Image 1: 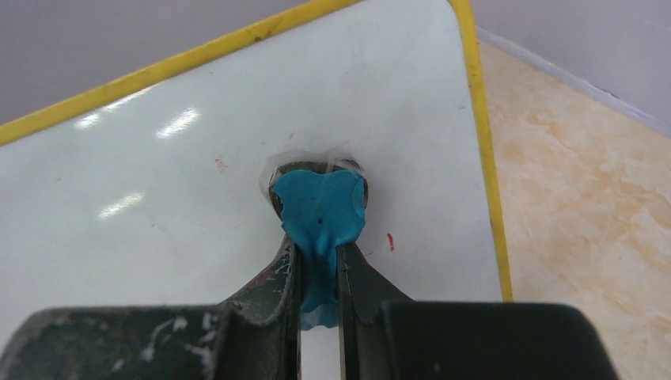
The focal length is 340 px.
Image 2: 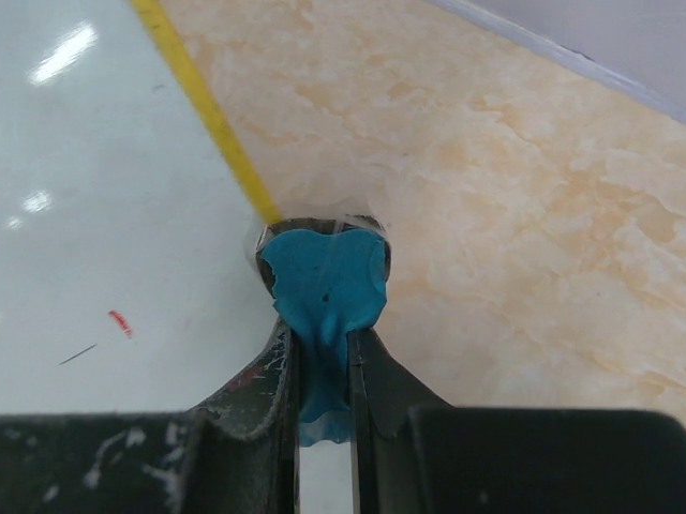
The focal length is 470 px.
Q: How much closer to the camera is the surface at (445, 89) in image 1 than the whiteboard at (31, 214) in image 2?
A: 21.3 centimeters
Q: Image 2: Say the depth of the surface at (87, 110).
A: roughly 38.2 centimeters
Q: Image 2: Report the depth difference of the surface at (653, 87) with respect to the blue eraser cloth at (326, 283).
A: roughly 20.5 centimeters
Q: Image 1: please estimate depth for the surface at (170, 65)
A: roughly 11.4 centimeters
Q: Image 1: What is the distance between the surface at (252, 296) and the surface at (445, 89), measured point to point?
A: roughly 11.1 centimeters
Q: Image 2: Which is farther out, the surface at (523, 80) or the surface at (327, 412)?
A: the surface at (523, 80)
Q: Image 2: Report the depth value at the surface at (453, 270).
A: roughly 29.7 centimeters
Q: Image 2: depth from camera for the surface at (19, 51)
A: roughly 40.6 centimeters
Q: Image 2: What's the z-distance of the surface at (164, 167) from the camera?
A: roughly 35.6 centimeters
